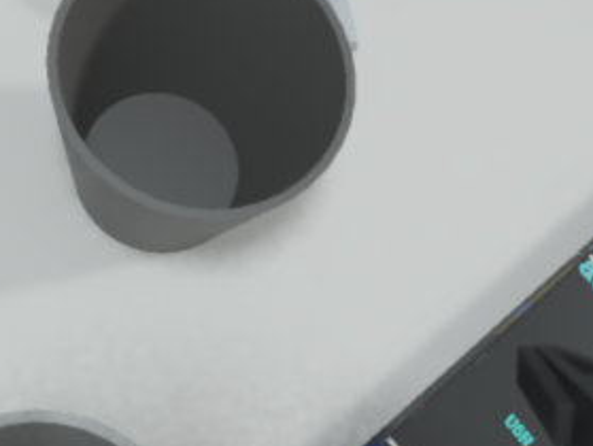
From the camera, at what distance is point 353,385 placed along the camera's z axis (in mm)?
383

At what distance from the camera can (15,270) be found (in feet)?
1.19

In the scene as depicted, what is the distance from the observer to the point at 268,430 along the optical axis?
370mm

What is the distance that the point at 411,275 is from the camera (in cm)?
40.1

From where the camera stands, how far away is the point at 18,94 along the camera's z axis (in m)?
0.38

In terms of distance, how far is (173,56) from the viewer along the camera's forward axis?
0.37 m

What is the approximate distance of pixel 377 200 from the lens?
0.41 metres

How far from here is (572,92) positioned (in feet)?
1.45

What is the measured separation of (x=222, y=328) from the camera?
1.232 feet
